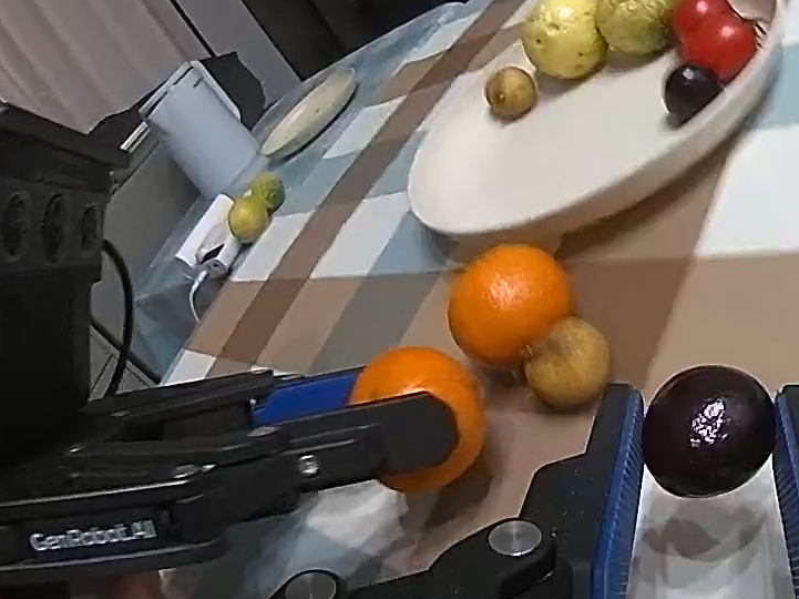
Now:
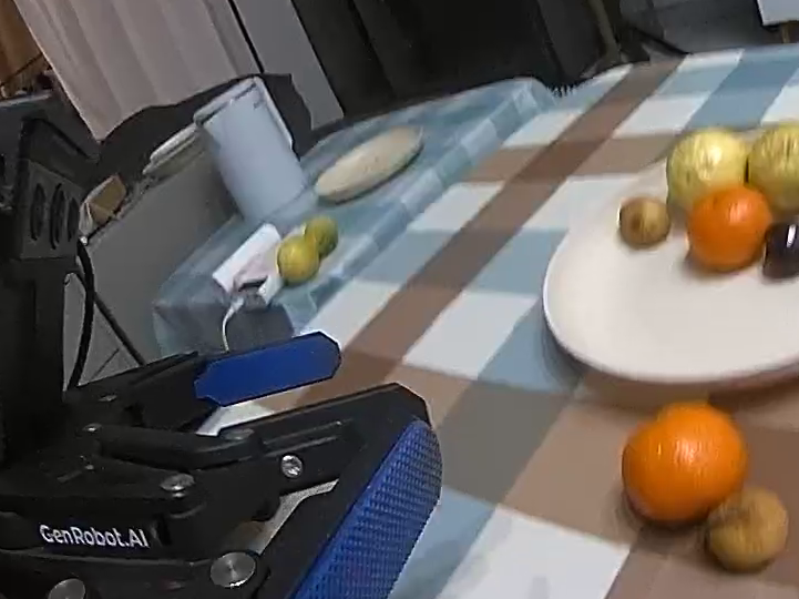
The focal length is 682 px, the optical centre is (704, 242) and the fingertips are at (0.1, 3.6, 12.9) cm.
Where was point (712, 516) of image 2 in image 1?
[525, 354]
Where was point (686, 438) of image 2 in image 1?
[495, 278]
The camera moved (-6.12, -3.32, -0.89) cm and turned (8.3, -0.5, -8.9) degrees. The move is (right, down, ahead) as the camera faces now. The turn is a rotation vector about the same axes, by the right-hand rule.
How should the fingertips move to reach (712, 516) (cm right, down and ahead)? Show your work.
Match in image 1: (525, 354)
Lens distortion: small
Corrected for the turn = (525, 354) rotated by (-8.3, 0.5, 8.9) degrees = (502, 428)
Parallax in x = 502 - 712 = -210 px
Pixels from centre = 502 - 704 = -202 px
Depth = (focal length * move right - pixels from centre * move ahead) / parallax = (682 * (-6.12) - (-202) * (-0.89)) / (-210) = (-4173.84 - 179.78) / (-210) = -4353.62 / (-210) = 20.7 cm
Right of the camera: about 0.3 cm
Down from the camera: about 8.8 cm
From the fingertips = (right, down, depth) - fingertips = (0.3, 8.8, 20.7) - (0.1, 3.6, 12.9) = (0.2, 5.2, 7.8) cm
Is that point where the fingertips would close? no
